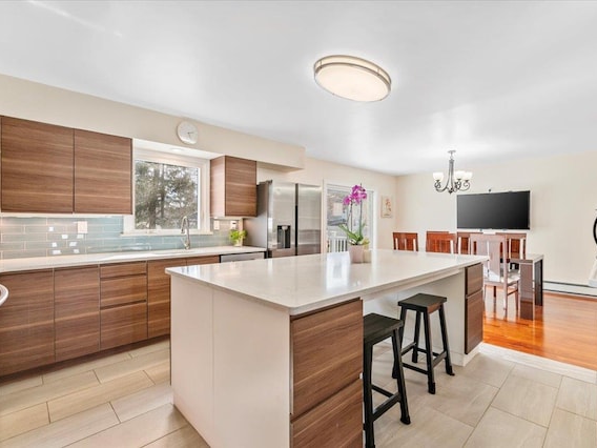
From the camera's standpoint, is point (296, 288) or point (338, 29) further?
point (338, 29)

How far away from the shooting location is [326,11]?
5.57ft

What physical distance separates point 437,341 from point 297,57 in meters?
2.58

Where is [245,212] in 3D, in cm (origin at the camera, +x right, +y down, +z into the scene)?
(-70, -14, 402)

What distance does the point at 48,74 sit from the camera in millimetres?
2377

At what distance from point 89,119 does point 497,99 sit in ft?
12.2

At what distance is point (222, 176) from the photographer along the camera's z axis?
3826mm

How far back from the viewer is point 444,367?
2.52 meters

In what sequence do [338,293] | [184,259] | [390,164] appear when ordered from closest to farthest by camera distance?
[338,293]
[184,259]
[390,164]

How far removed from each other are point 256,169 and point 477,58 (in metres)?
2.86

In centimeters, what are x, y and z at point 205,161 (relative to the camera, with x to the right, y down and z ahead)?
(-122, -82, 402)

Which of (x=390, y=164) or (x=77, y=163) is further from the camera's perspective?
(x=390, y=164)

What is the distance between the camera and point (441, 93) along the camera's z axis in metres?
2.68

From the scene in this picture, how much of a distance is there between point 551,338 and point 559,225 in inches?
108

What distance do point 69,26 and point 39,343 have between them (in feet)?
7.47

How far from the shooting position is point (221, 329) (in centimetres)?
154

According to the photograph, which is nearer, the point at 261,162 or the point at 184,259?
the point at 184,259

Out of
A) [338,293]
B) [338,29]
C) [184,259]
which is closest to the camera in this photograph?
[338,293]

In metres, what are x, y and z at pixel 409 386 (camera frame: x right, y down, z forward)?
(0.82, 1.20, 2.25)

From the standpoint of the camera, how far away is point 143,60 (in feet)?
7.21

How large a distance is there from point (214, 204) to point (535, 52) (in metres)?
3.40

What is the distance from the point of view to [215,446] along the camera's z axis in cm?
158

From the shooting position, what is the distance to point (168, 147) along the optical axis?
3.42 m
